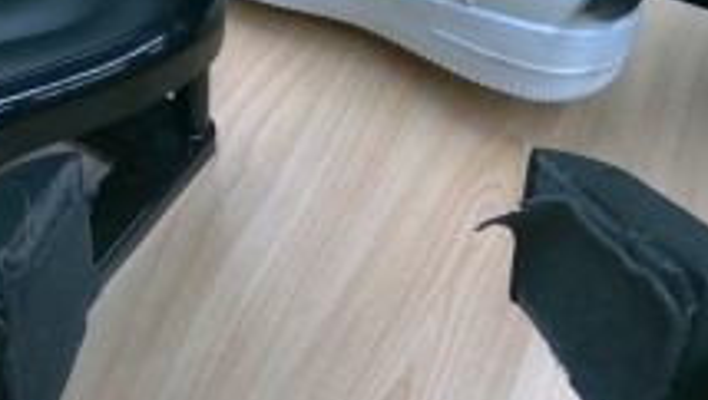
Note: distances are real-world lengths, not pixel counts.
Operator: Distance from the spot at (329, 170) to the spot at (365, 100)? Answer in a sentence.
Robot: The vector from the spot at (365, 100) to the spot at (329, 170) has a length of 55 mm.
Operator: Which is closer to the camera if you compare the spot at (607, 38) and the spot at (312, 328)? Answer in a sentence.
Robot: In this photo, of the spot at (607, 38) and the spot at (312, 328), the one closer to the camera is the spot at (312, 328).
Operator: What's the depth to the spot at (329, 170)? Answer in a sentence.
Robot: The spot at (329, 170) sits 348 mm from the camera.
